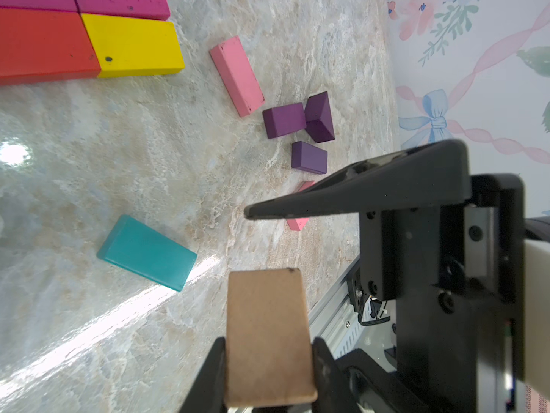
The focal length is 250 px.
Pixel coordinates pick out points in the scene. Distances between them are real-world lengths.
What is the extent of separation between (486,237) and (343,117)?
34.2 centimetres

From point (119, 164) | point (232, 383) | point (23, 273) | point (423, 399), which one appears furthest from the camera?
point (119, 164)

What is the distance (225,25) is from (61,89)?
0.500ft

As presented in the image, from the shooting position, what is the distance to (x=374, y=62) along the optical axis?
1.639ft

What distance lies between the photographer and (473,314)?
9.4cm

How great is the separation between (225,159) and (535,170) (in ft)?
2.143

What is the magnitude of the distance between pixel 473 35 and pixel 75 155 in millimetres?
710

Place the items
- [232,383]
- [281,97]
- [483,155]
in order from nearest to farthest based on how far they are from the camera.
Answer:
[232,383], [281,97], [483,155]

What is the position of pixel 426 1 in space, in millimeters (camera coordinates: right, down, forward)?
(326, -413, 550)

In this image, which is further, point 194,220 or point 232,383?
point 194,220

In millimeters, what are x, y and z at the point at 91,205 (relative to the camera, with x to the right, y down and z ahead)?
(-118, 0, 161)

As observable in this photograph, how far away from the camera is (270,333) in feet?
0.292

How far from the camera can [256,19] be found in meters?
0.266

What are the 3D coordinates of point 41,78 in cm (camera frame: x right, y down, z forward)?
(-12.7, -6.5, 13.5)

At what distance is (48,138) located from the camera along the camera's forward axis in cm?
14.5

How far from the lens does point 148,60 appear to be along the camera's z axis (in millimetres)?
172

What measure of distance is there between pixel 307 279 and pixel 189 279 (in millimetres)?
174

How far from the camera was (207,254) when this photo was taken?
22.6cm

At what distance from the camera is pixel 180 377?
20.8 cm

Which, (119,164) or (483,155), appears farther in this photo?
(483,155)

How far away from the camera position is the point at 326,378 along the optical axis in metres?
0.073

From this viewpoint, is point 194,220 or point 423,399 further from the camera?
point 194,220

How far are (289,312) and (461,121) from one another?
677mm
